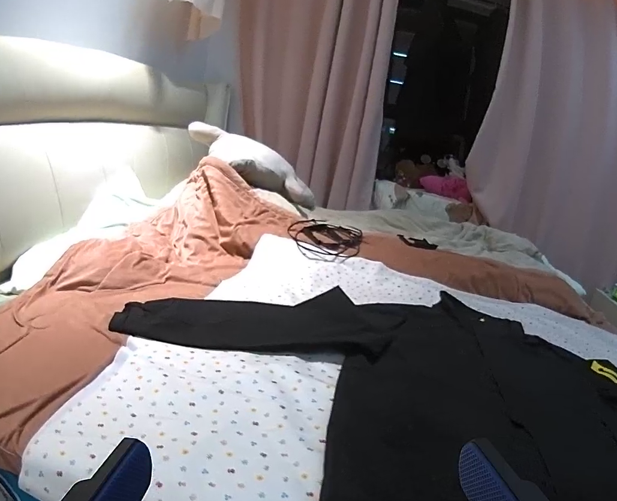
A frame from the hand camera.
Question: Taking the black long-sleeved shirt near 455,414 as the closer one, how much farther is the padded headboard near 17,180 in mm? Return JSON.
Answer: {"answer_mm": 249}

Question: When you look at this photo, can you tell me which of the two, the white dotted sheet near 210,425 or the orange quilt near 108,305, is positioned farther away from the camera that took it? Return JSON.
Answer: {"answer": "orange quilt"}

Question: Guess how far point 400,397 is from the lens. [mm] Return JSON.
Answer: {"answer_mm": 464}

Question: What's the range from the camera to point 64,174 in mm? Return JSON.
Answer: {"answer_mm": 852}

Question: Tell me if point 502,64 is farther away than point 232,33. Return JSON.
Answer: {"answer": false}

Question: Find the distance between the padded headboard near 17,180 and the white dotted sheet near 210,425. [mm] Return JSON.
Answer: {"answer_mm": 782}

